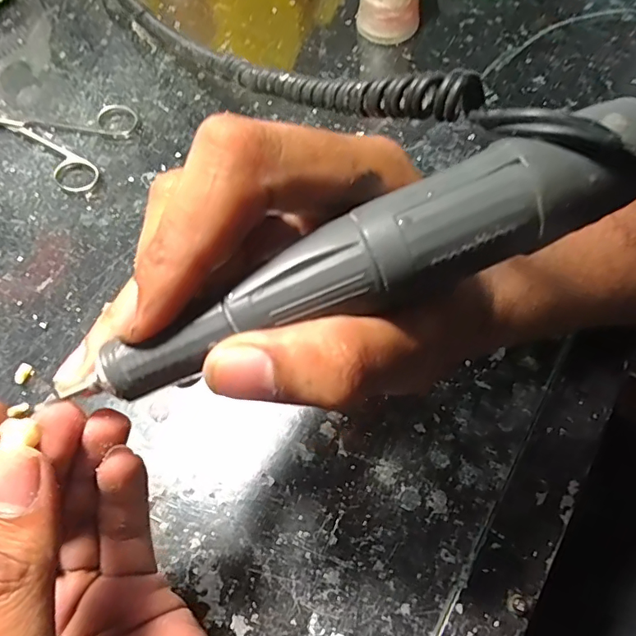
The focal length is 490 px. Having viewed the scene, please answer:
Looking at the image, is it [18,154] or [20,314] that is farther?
[18,154]

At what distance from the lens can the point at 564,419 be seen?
0.24 meters

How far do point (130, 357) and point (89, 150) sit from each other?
0.873 ft

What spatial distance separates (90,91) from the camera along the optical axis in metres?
0.36

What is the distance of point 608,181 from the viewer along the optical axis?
0.378 ft

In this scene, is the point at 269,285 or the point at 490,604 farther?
the point at 490,604

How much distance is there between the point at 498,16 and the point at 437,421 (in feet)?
1.00

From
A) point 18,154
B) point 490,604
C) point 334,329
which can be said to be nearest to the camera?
point 334,329

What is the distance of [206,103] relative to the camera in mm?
348

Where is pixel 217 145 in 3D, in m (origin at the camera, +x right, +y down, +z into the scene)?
(-0.021, -0.035, 0.106)

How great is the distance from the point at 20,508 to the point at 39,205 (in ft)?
0.81

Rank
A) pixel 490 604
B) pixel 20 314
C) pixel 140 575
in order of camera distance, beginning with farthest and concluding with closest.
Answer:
pixel 20 314, pixel 490 604, pixel 140 575

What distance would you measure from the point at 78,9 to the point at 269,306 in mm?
402

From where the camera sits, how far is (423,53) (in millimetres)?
359

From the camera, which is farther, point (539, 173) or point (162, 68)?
point (162, 68)

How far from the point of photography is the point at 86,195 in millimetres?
318

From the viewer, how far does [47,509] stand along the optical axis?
12.2 cm

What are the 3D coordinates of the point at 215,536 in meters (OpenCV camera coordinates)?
(-0.048, 0.103, 0.221)

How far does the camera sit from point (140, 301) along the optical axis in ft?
0.37

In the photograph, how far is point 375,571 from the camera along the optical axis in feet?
0.69

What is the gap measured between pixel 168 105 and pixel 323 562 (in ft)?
1.00

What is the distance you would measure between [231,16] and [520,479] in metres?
0.38

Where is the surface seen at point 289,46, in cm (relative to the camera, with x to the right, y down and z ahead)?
(-2.0, -19.1, 37.2)
